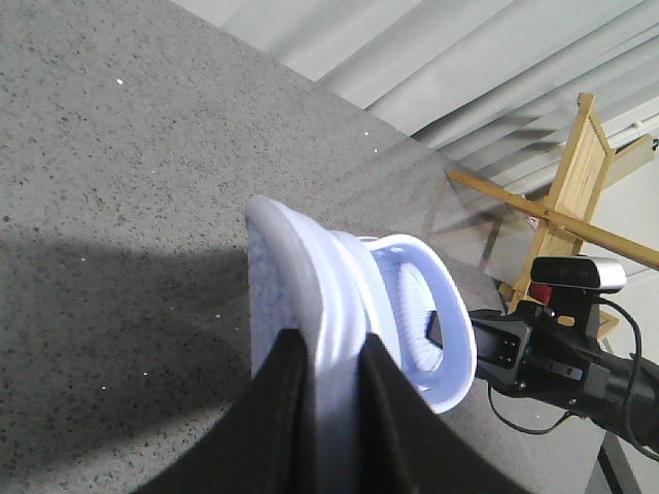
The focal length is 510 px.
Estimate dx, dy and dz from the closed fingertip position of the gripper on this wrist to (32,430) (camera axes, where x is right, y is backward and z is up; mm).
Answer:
(-128, -104, -55)

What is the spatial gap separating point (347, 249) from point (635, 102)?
1232 mm

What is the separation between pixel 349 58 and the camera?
0.627 metres

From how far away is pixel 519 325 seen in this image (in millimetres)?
387

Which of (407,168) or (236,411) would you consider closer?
(236,411)

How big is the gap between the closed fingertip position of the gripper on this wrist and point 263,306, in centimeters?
2.4

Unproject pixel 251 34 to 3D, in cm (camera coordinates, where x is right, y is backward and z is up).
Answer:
(-8.2, -53.6, 20.2)

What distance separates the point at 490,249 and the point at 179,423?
845 millimetres

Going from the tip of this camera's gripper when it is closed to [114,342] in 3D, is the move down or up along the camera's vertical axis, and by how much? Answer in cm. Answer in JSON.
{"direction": "down", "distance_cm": 2.8}

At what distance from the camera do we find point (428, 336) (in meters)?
0.340

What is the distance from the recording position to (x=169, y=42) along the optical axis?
0.420 metres

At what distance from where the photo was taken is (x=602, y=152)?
1192 millimetres

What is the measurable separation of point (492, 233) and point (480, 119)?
0.890ft

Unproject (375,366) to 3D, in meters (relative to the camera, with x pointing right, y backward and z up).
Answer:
(0.008, -0.095, -0.026)

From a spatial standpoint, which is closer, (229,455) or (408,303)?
(229,455)

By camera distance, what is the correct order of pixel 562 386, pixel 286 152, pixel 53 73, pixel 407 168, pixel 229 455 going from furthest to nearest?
pixel 407 168
pixel 286 152
pixel 562 386
pixel 53 73
pixel 229 455

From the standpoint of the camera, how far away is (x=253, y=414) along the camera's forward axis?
7.9cm

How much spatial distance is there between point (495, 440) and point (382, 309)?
1.985 feet

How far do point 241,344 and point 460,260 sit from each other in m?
0.554

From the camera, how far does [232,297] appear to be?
356mm

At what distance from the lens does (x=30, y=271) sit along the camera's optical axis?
0.817 feet

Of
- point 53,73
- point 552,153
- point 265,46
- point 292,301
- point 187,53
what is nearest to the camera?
point 292,301

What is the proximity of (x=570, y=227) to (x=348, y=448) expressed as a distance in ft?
3.177

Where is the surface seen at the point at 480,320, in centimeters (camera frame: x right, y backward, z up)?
(11.6, -39.5, -7.3)

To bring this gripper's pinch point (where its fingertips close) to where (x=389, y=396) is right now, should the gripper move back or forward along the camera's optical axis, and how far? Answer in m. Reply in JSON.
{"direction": "back", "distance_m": 0.031}

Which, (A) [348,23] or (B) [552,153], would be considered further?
(B) [552,153]

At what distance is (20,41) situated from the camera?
299 mm
